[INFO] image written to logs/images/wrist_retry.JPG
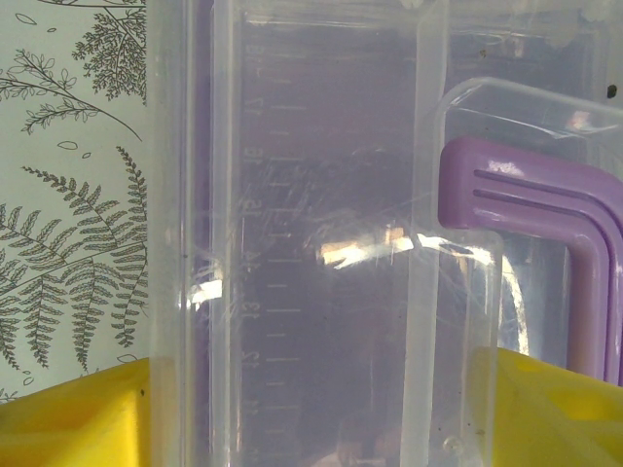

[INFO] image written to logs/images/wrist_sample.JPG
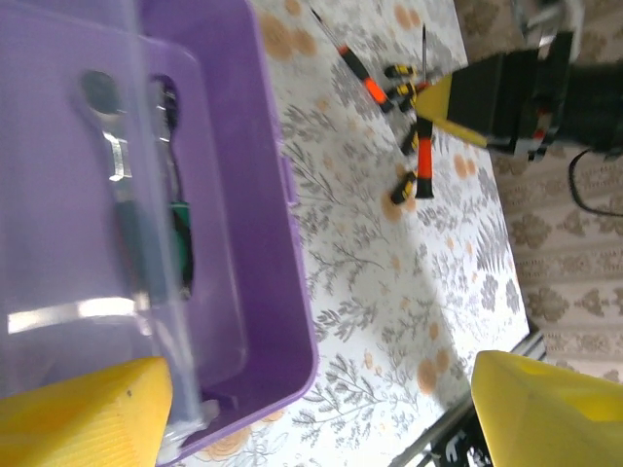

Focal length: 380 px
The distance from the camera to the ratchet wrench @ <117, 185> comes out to 235 mm.
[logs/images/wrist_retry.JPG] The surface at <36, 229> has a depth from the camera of 181 mm.
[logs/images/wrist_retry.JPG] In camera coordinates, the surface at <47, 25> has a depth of 177 mm.
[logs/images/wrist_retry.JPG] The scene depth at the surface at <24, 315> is 182 mm.
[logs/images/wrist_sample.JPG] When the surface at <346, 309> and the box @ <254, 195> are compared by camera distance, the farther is the surface at <346, 309>.
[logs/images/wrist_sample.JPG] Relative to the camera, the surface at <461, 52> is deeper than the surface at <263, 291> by 422 mm.
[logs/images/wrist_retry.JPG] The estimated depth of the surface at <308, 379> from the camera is 183 mm.
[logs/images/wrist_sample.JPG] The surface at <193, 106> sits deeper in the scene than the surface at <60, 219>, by 72 mm.
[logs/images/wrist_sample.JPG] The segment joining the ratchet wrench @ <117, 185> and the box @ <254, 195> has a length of 86 mm.
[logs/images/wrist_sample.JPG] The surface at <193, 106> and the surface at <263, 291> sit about 150 mm from each other.
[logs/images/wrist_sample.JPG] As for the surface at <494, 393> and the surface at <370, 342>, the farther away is the surface at <370, 342>.
